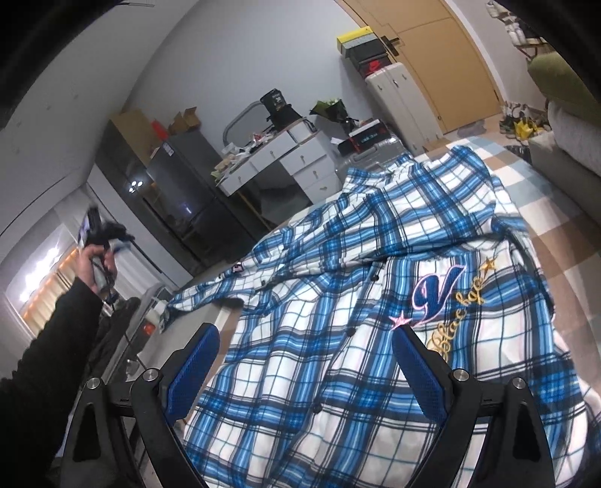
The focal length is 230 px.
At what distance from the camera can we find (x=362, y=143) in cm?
125.9

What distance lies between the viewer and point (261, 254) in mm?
528

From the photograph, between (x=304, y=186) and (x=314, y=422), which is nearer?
(x=314, y=422)

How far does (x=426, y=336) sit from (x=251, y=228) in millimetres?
2045

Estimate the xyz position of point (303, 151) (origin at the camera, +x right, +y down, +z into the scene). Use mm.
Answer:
(-28, -777, 1564)

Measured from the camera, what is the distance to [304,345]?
0.288 meters

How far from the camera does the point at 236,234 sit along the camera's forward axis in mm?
2110

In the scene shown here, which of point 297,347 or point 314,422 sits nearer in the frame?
point 314,422

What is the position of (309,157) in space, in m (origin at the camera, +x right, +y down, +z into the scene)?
(0.013, -0.738, 1.583)

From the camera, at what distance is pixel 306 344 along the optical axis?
0.288 meters

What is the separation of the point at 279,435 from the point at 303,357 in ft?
0.347

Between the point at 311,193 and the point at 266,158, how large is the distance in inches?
17.38

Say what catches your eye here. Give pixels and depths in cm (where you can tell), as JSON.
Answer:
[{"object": "dark fridge", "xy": [180, 176], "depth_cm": 179.6}, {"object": "wooden door", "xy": [443, 56]}]

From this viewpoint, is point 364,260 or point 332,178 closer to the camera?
point 364,260

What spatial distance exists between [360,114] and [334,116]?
10.48 inches

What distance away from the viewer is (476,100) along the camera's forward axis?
122.5 centimetres

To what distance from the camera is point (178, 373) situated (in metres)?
0.066

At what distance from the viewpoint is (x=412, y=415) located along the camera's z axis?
0.456ft
